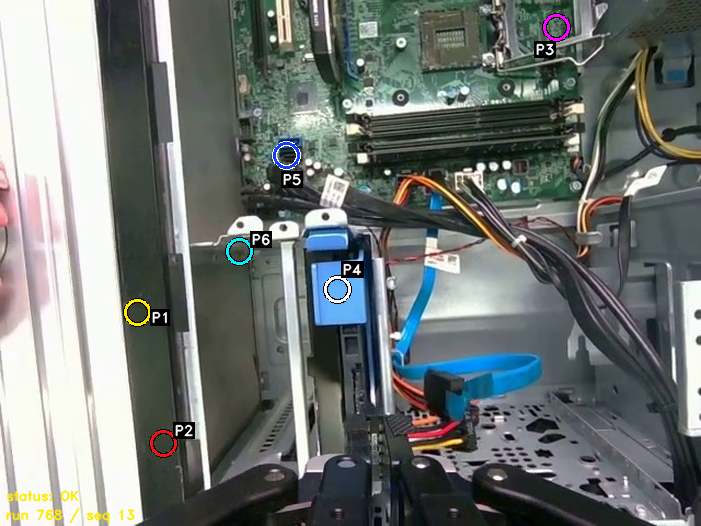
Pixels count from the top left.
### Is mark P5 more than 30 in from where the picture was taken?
nope

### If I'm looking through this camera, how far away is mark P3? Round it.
about 12 in

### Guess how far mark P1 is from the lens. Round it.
about 7 in

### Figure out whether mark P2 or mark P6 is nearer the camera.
mark P2

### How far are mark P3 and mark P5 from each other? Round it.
about 8 in

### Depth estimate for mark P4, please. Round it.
about 7 in

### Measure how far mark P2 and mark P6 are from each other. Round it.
about 6 in

